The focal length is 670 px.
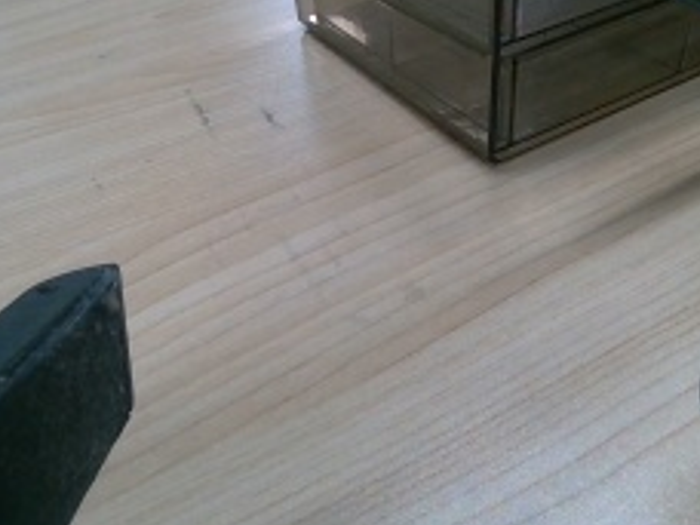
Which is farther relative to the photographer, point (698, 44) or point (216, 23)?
point (216, 23)

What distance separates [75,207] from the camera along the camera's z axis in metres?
0.210

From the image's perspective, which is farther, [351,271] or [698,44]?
[698,44]

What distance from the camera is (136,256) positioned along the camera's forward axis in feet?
0.625

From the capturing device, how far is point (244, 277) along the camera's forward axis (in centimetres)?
18.0

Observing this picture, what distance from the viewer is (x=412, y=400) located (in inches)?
5.79

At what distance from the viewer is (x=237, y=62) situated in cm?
27.1

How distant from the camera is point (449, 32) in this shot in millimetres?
191

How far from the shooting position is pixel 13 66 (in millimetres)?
290

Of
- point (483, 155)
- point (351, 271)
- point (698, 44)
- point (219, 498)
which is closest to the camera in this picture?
point (219, 498)

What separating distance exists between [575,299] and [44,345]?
0.128m

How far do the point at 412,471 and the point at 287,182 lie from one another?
0.345 ft

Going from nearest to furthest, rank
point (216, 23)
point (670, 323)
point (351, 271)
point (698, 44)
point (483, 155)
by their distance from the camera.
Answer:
point (670, 323) → point (351, 271) → point (483, 155) → point (698, 44) → point (216, 23)

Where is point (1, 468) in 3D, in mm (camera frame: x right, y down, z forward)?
(-34, 20, 65)

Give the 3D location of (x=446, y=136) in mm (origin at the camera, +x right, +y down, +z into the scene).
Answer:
(32, -41, 218)

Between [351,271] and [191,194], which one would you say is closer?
[351,271]

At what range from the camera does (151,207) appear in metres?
0.206

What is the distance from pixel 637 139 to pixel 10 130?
22.2 centimetres

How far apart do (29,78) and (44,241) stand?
0.381ft

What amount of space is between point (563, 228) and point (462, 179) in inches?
1.38

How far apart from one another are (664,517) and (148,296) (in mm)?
131

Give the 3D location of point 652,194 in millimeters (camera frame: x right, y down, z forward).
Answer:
(86, -19, 189)

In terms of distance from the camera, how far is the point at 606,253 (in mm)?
174
